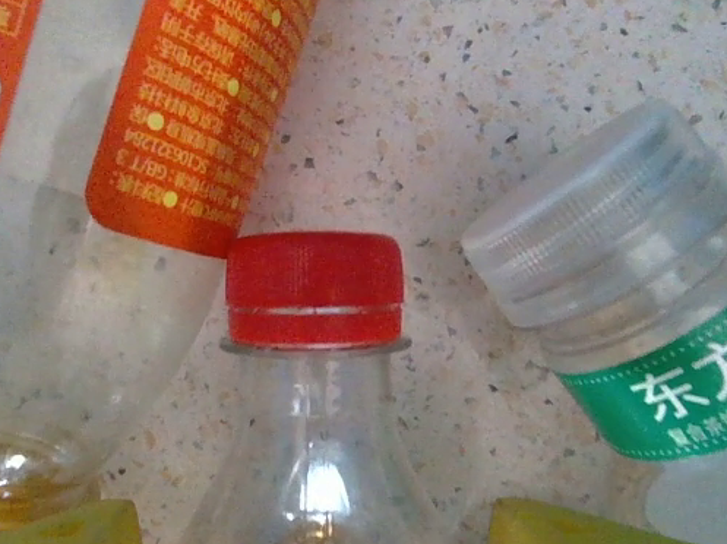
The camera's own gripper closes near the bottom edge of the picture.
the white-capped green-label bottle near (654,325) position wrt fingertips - Right by 5.0cm, up by 3.4cm, forward by 0.7cm
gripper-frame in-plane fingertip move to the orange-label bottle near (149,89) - Left by 2.2cm, up by 6.6cm
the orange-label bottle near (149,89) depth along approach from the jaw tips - 1.2cm
